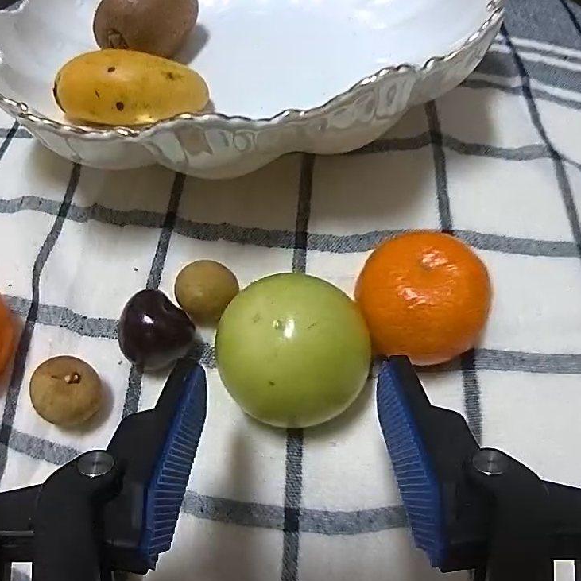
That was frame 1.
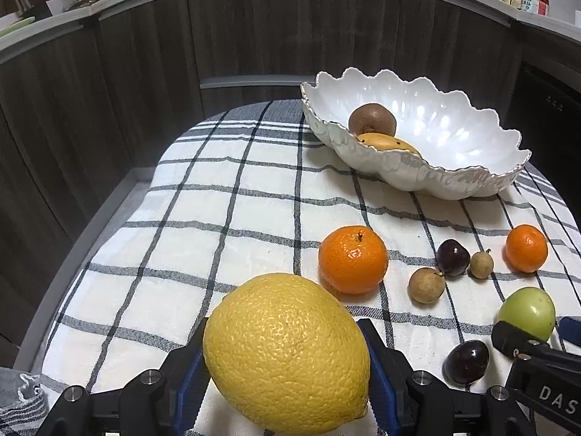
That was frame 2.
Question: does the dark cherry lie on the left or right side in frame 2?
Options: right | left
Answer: right

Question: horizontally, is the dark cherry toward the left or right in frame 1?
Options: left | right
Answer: left

